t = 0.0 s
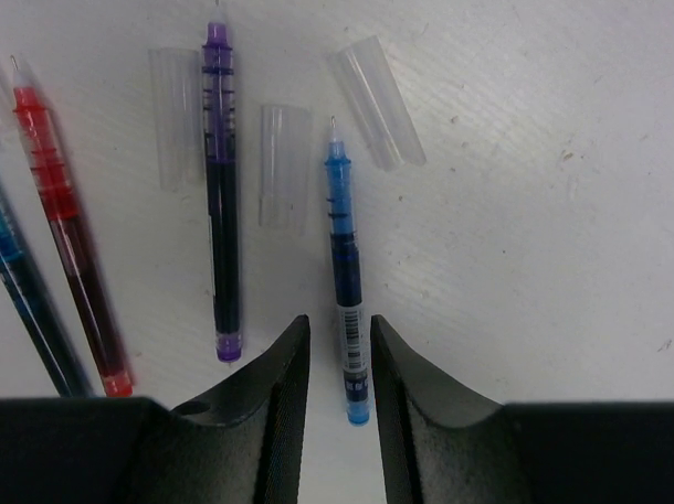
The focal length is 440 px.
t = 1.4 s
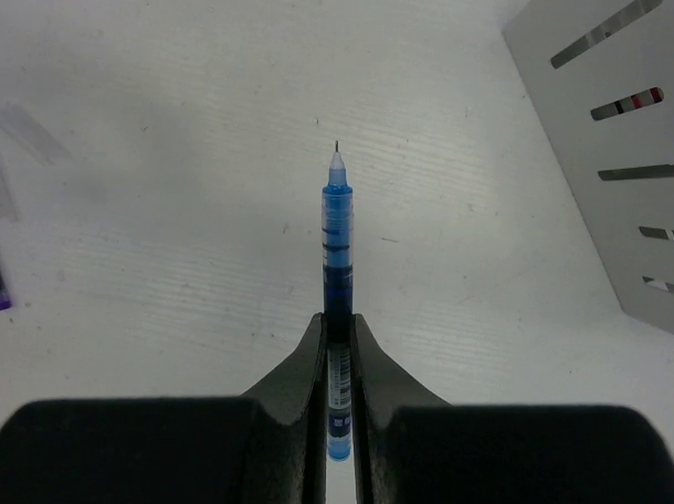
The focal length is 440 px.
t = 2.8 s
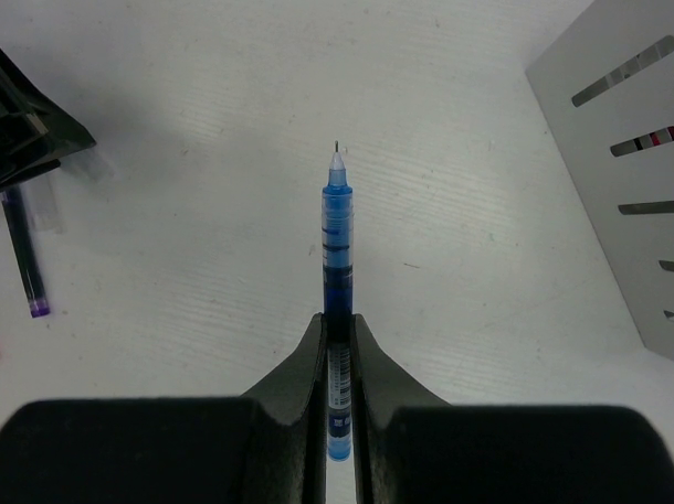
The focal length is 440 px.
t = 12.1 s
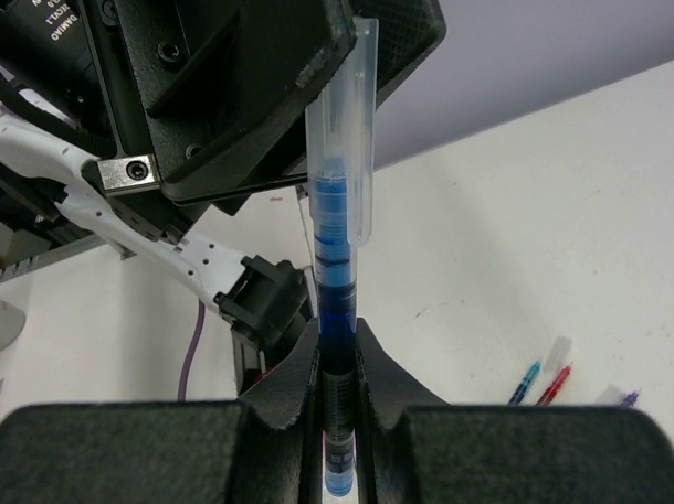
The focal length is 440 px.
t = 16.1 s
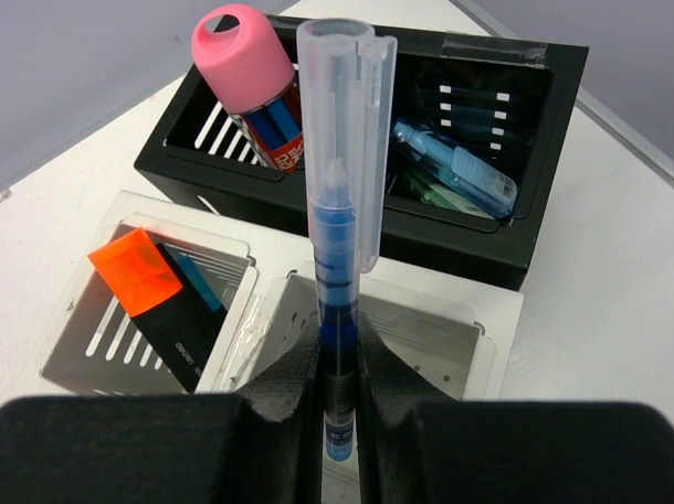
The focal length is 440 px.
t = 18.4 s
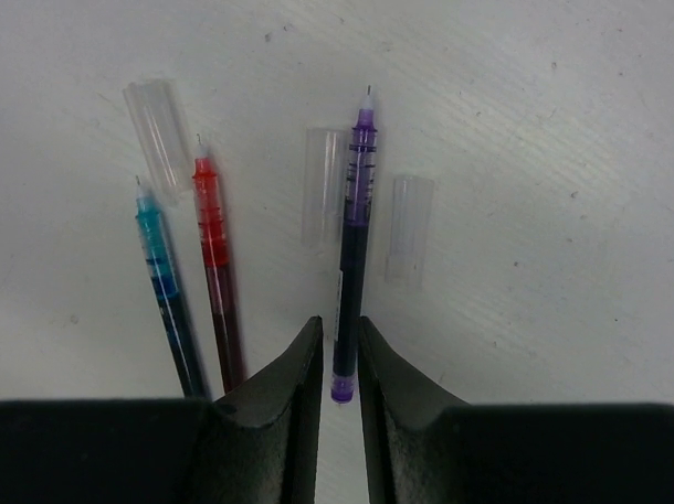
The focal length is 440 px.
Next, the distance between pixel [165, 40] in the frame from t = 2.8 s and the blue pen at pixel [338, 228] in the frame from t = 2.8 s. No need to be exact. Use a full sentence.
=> The actual distance between pixel [165, 40] in the frame from t = 2.8 s and the blue pen at pixel [338, 228] in the frame from t = 2.8 s is close to 22cm.
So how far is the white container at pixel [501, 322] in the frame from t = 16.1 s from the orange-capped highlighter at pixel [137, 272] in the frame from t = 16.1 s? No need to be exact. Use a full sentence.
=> The white container at pixel [501, 322] in the frame from t = 16.1 s and the orange-capped highlighter at pixel [137, 272] in the frame from t = 16.1 s sit about 15cm from each other.
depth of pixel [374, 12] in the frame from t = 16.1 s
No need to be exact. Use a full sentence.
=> Pixel [374, 12] in the frame from t = 16.1 s appears at a camera distance of 41cm.
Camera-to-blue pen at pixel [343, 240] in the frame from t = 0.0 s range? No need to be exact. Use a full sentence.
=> The camera sees the blue pen at pixel [343, 240] in the frame from t = 0.0 s at a depth of 15cm.
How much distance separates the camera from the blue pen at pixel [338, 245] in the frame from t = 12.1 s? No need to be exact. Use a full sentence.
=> From where the picture was taken, the blue pen at pixel [338, 245] in the frame from t = 12.1 s is about 10cm away.
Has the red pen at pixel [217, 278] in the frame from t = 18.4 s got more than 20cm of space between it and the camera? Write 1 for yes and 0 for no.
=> 0
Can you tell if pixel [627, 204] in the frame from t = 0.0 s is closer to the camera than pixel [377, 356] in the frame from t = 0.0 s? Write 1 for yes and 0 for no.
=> 0
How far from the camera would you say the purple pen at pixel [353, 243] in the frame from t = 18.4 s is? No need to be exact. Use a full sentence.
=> The purple pen at pixel [353, 243] in the frame from t = 18.4 s sits 16cm from the camera.
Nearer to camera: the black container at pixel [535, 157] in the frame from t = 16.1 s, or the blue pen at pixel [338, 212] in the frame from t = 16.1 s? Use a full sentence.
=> The nearer to the camera, of the black container at pixel [535, 157] in the frame from t = 16.1 s and the blue pen at pixel [338, 212] in the frame from t = 16.1 s, is the blue pen.
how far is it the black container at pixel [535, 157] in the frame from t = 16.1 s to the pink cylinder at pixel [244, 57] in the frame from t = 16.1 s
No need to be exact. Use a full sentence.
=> Taking depth into account, the black container at pixel [535, 157] in the frame from t = 16.1 s and the pink cylinder at pixel [244, 57] in the frame from t = 16.1 s are 14cm apart.
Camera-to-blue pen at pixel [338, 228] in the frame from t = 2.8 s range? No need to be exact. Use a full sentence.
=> The distance between the lens and the blue pen at pixel [338, 228] in the frame from t = 2.8 s is 13cm.
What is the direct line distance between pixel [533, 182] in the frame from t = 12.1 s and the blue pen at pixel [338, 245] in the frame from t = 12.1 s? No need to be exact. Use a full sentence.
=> The direct distance between pixel [533, 182] in the frame from t = 12.1 s and the blue pen at pixel [338, 245] in the frame from t = 12.1 s works out to 57cm.
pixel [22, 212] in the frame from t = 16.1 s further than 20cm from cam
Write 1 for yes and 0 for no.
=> 1
